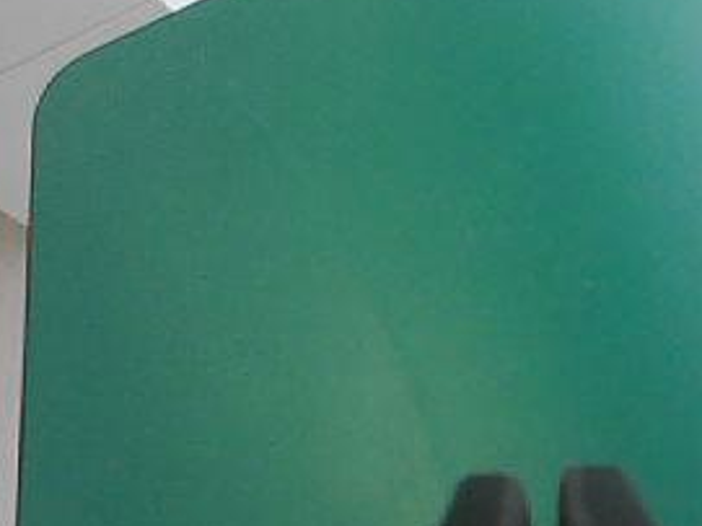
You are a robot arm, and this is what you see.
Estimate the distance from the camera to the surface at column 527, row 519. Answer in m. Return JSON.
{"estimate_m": 0.111}
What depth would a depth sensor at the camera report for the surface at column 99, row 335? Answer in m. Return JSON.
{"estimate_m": 0.584}
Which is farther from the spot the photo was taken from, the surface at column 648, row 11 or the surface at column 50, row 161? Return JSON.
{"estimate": "surface at column 50, row 161"}
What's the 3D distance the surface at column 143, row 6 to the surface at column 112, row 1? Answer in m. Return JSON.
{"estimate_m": 0.036}
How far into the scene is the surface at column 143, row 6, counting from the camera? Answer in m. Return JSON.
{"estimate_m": 1.601}
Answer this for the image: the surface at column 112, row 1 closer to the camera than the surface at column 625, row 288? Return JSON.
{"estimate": false}
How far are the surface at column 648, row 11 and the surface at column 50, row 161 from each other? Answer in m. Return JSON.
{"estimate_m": 0.305}
